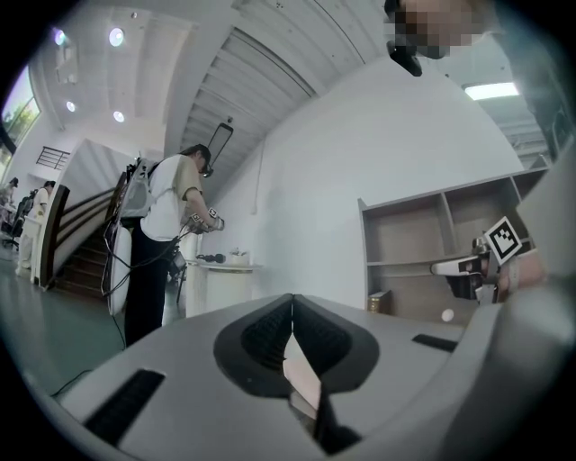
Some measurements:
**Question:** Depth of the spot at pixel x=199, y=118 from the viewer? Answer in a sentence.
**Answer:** The distance from the camera to the spot at pixel x=199, y=118 comes out to 1348 mm.

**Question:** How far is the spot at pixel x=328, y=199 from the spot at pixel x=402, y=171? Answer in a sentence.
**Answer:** The estimated distance from the spot at pixel x=402, y=171 to the spot at pixel x=328, y=199 is 425 mm.

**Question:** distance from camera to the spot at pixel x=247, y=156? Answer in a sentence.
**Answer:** The distance between the lens and the spot at pixel x=247, y=156 is 2052 mm.

